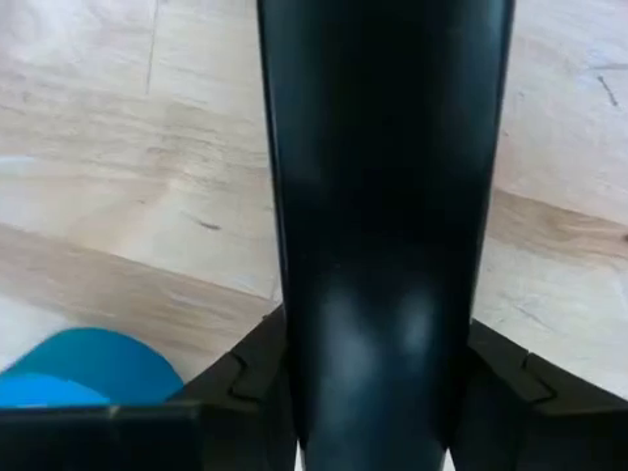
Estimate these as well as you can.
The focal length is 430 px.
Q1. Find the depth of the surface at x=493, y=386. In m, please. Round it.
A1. 0.07 m

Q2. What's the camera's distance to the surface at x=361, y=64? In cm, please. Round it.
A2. 5 cm

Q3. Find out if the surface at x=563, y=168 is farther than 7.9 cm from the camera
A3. yes

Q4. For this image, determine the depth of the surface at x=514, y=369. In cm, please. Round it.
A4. 7 cm

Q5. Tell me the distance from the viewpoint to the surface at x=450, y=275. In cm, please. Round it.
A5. 6 cm

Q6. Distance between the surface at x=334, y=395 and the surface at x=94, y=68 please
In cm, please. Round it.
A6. 10 cm

